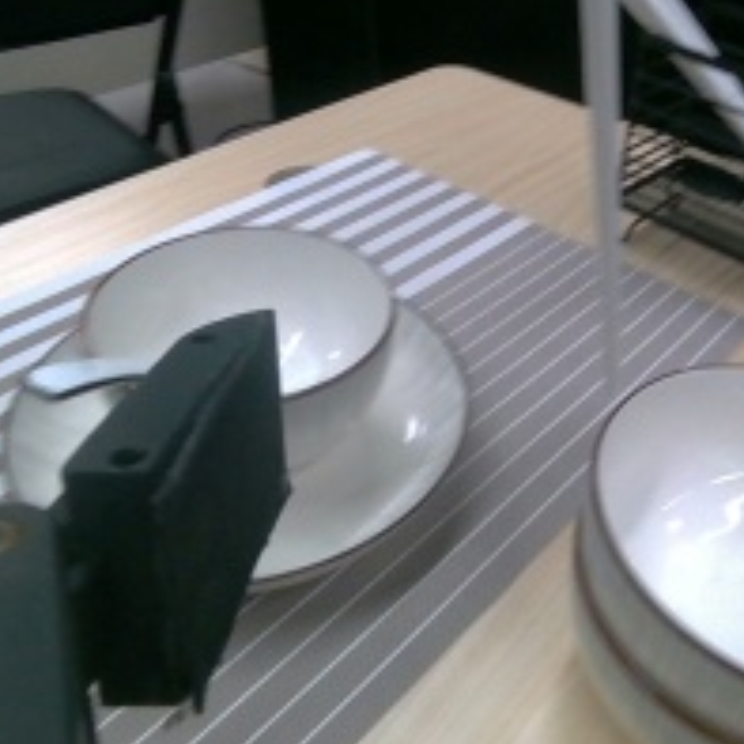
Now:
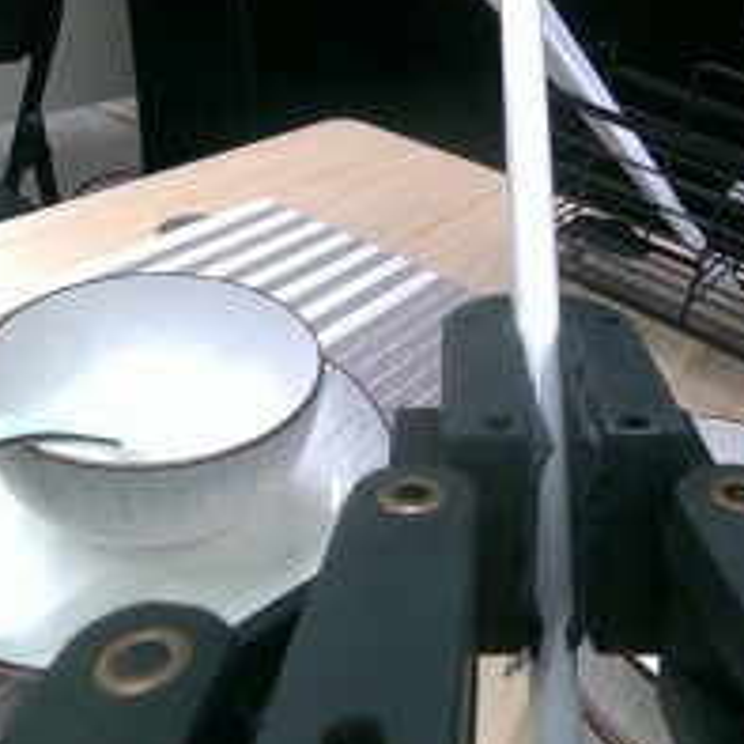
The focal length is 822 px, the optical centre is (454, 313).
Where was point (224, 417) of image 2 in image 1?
[307, 362]
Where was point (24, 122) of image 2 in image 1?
[160, 80]
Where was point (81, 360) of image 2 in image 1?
[178, 309]
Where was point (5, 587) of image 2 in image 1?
hidden
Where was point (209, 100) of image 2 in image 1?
[333, 48]
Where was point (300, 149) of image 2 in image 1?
[403, 98]
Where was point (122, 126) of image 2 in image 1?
[255, 76]
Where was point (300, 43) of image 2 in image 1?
out of view
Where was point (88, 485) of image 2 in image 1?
hidden
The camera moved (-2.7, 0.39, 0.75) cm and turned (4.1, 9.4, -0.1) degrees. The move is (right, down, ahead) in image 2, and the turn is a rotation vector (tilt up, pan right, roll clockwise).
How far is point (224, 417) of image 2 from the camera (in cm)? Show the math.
Match in image 1: (307, 362)
Lens distortion: small
Without the rotation = (307, 362) rotated by (-4.1, -9.4, 0.1) degrees = (160, 425)
Parallax in x = 160 - 224 = -64 px
Pixels from centre = 160 - 454 = -294 px
Depth = (focal length * move right - pixels from centre * move ahead) / parallax = (822 * (-2.7) - (-294) * 0.75) / (-64) = (-2219.4 - (-220.5)) / (-64) = -1998.9 / (-64) = 31.2 cm
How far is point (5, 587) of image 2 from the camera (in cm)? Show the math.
Match in image 1: hidden, so can't triangulate
Depth by eye ~ 27.6 cm
